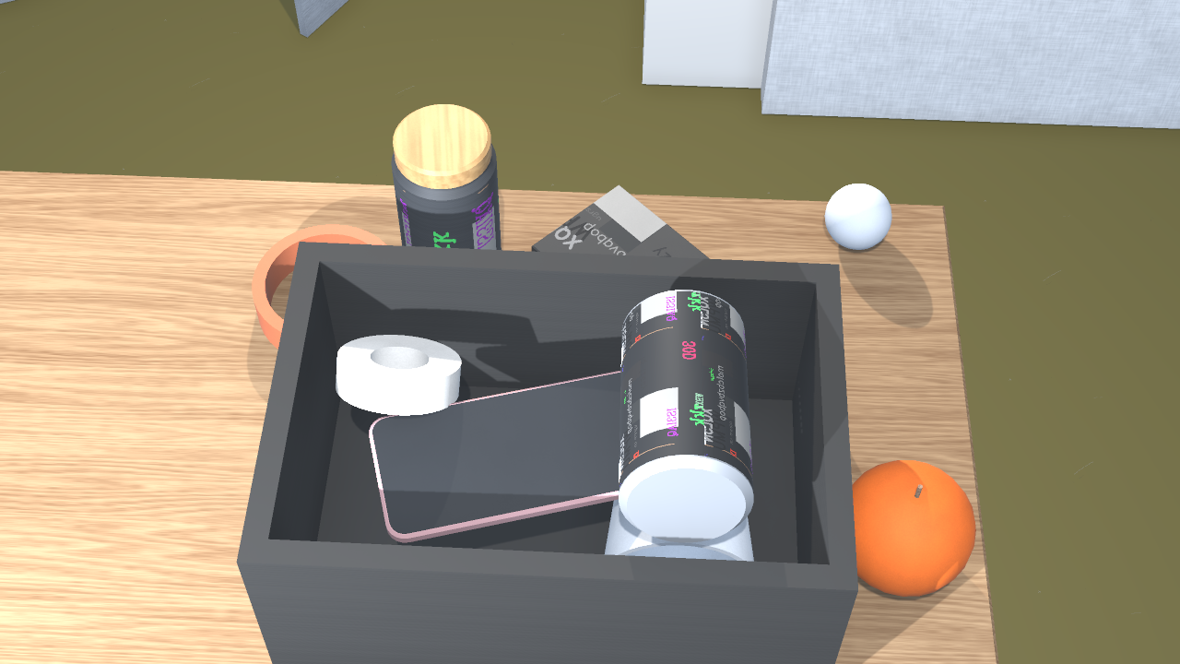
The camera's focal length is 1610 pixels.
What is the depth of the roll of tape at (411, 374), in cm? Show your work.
Real span ≈ 6.5 cm
Endpoints: (336, 374), (459, 374)
Span in pixels = 459 - 336 = 123 px
Distance = focal length · real span / span in pixels = 1610 · 6.5 / 123 = 85.1 cm
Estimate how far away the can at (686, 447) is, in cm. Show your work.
Real span ≈ 13.2 cm
Endpoints: (686, 290), (686, 542)
Span in pixels = 542 - 290 = 252 px
Distance = focal length · real span / span in pixels = 1610 · 13.2 / 252 = 84.3 cm
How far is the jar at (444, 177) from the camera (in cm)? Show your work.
Real span ≈ 6.0 cm
Endpoints: (394, 180), (497, 175)
Span in pixels = √((497 - 394)² + (180 - 175)²) = 103 px
Distance = focal length · real span / span in pixels = 1610 · 6.0 / 103 = 93.8 cm
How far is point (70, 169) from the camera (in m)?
2.324
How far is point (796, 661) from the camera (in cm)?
83.9
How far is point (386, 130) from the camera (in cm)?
237.6
